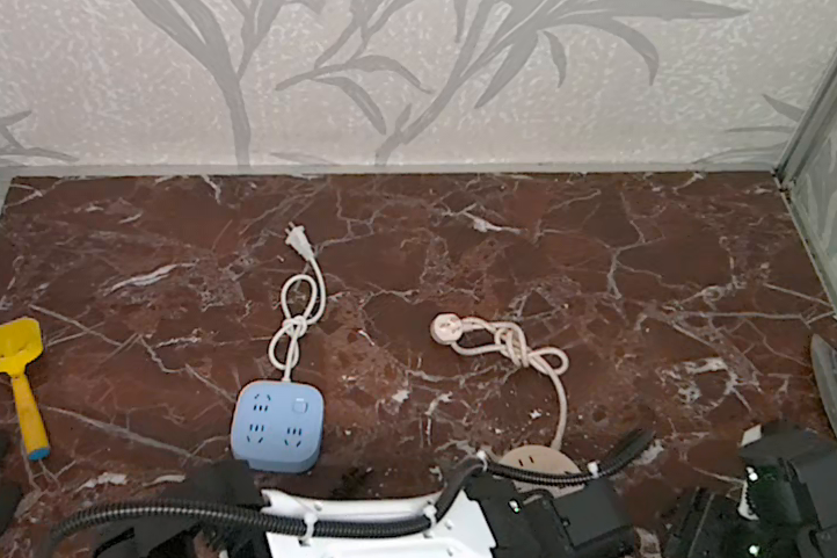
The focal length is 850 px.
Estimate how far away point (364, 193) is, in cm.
122.8
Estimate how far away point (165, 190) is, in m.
1.227
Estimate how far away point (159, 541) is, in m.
0.494
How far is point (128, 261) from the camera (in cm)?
114.3
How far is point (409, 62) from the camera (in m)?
1.146
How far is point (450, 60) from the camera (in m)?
1.149
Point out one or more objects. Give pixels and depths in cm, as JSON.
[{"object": "blue square power strip", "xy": [285, 419], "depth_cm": 96.0}, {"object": "white power cord with plug", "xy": [303, 296], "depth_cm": 110.0}, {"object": "yellow toy shovel", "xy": [9, 347], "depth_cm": 102.8}]
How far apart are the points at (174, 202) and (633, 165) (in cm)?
67.6
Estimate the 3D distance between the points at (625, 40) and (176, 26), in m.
0.586
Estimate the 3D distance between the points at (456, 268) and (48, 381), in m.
0.532
